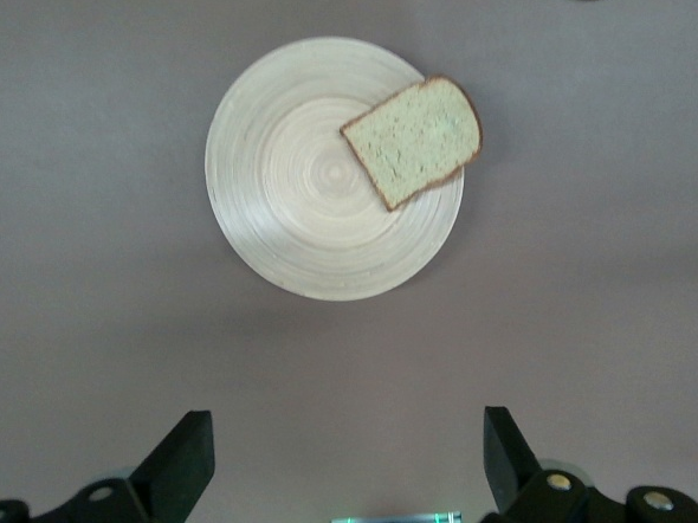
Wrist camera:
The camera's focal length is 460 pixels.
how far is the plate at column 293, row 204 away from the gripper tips The Euclidean distance from the gripper fingertips to the plate at column 293, row 204 is 43.0 cm.
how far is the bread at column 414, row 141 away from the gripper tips The Euclidean distance from the gripper fingertips to the bread at column 414, row 141 is 39.0 cm.
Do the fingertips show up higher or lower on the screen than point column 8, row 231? The fingertips are lower in the shot.
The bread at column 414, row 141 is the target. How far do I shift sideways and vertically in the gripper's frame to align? In the gripper's own frame, pointing the fingers straight at the bread at column 414, row 141 calls for a shift of 4.8 cm to the right and 14.5 cm up.
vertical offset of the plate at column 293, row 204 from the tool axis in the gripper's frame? The gripper's vertical error to the plate at column 293, row 204, expressed in its own frame, is 7.6 cm up.
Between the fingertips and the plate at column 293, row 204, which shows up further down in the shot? In the shot, the fingertips appear further down.
